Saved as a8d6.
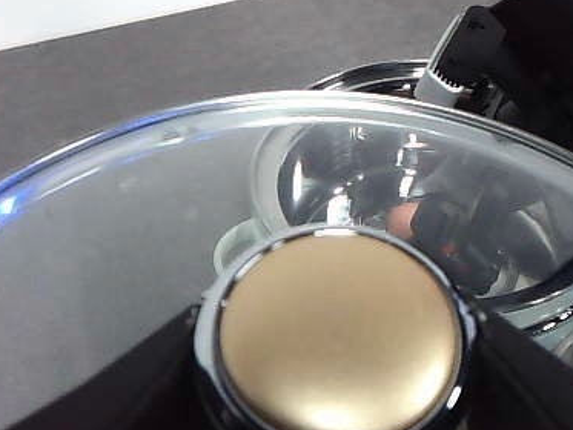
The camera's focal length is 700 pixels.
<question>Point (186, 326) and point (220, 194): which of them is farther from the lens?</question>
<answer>point (220, 194)</answer>
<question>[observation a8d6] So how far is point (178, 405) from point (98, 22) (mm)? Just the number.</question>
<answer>812</answer>
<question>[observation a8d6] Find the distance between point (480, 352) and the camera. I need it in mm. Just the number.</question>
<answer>107</answer>
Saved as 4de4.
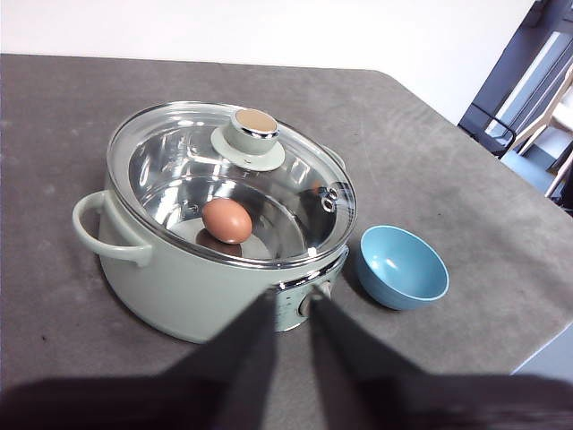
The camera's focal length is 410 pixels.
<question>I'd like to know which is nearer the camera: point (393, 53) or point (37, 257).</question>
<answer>point (37, 257)</answer>
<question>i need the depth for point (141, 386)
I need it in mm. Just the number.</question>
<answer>56</answer>
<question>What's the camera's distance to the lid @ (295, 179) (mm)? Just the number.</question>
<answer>475</answer>
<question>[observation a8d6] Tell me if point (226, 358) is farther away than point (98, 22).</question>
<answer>nope</answer>
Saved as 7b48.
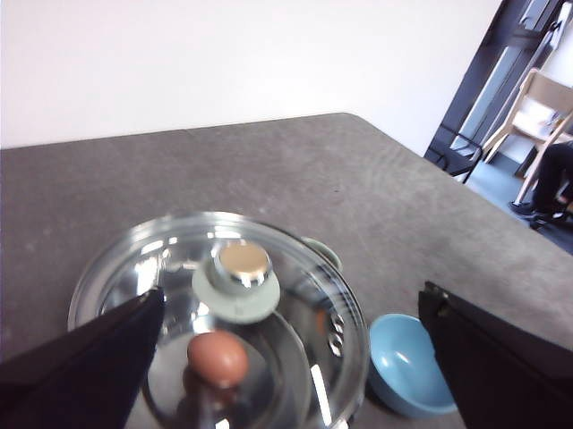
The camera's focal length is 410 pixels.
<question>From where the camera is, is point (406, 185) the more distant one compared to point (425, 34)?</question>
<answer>nope</answer>
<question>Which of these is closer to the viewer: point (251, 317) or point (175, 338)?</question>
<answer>point (251, 317)</answer>
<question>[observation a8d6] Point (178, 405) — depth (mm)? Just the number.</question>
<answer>105</answer>
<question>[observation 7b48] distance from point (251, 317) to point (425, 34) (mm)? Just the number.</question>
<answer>1143</answer>
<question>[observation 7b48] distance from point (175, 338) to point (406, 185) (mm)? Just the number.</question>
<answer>646</answer>
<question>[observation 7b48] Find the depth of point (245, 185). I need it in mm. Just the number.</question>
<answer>740</answer>
